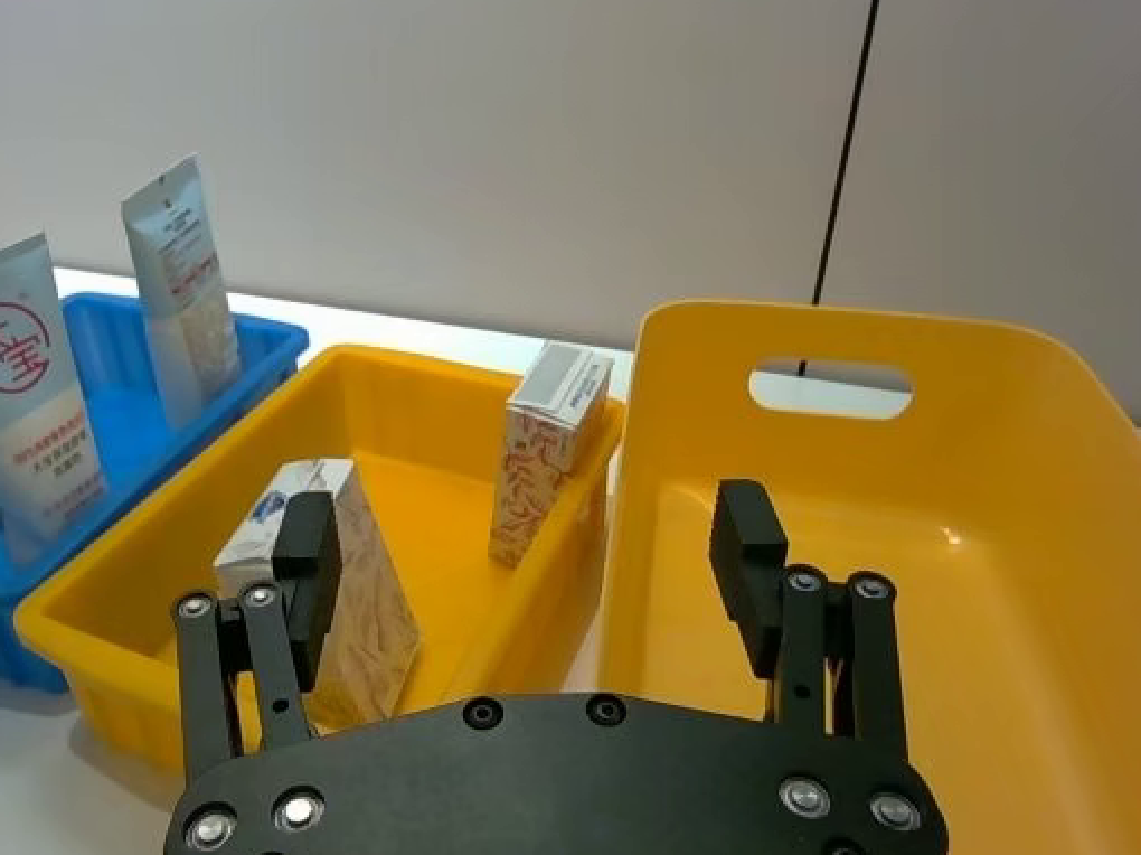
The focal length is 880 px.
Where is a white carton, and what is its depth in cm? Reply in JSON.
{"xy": [555, 408], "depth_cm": 38.7}
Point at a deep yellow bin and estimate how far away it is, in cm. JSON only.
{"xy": [415, 419], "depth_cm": 50.5}
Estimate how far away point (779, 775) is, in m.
0.111
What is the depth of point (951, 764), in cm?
35.2
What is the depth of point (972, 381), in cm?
43.8
